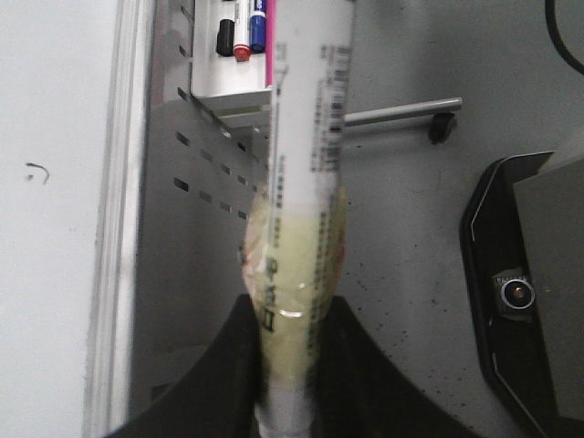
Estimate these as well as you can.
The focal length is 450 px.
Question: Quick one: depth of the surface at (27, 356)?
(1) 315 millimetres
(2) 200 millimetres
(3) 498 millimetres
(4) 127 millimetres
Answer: 2

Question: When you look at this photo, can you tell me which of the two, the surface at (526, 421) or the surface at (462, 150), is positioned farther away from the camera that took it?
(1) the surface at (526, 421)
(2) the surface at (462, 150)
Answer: 2

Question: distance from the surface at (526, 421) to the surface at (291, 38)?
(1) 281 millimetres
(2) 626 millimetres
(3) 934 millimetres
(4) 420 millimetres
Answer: 3

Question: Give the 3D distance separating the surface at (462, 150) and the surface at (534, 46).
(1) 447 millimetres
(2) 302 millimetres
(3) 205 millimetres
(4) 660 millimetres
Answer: 2

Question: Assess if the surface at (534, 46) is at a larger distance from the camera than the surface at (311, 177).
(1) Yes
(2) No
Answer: 1

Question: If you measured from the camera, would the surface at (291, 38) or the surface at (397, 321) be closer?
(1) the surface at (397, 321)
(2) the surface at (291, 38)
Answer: 2

